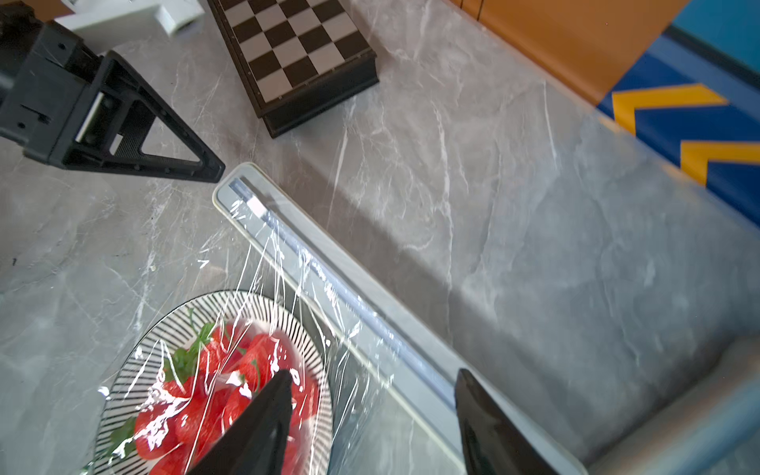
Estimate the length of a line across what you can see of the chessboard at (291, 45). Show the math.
Actual size ~ 15.8 cm
Opposite edges: (238, 70), (351, 19)
Size in the image = sqrt((351 - 238)**2 + (70 - 19)**2) = 124 px
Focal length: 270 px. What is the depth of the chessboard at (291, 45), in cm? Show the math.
Depth = focal length * actual size / size in the image = 270 * 15.8 / 124 = 34.4 cm
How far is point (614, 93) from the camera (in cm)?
31.3
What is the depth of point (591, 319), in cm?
24.8
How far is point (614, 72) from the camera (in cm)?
30.2
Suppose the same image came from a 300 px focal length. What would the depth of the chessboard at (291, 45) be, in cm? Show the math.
Depth = focal length * actual size / size in the image = 300 * 15.8 / 124 = 38.2 cm
